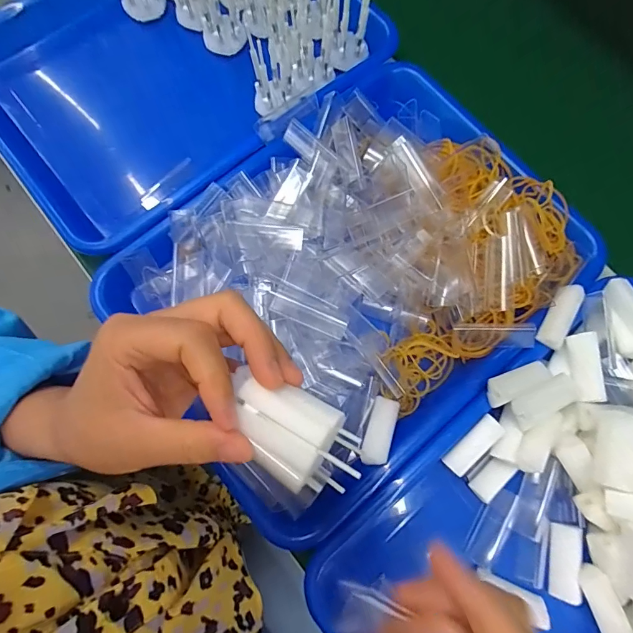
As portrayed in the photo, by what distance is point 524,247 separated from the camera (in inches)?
12.27

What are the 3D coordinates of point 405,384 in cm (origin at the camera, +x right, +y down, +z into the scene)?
(6.6, 5.0, 30.1)

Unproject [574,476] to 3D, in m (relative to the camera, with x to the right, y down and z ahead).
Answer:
(0.167, 0.104, 0.261)

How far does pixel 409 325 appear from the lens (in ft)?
1.028

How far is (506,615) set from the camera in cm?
14.5

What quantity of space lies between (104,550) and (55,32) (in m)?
0.447

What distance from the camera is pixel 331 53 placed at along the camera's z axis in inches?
14.09

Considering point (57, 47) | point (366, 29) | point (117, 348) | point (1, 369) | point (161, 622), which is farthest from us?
point (57, 47)

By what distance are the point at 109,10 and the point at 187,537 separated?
46.5 cm

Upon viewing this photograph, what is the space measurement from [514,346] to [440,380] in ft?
0.189

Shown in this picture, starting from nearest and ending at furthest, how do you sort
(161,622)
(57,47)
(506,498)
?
1. (161,622)
2. (506,498)
3. (57,47)

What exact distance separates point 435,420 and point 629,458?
11.3 centimetres

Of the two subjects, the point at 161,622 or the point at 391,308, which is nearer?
the point at 161,622

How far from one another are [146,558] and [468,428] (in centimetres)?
21.4

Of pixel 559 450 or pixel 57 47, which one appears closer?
pixel 559 450

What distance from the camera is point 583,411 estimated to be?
26.4 centimetres

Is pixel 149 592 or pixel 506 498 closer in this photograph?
pixel 149 592

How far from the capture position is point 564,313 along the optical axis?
11.17 inches

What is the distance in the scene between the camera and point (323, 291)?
0.956 ft

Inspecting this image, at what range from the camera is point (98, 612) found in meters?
0.188

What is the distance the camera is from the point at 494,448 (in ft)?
0.905

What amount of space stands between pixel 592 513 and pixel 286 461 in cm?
21.5

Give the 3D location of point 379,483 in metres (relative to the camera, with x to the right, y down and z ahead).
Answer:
(0.042, 0.111, 0.268)
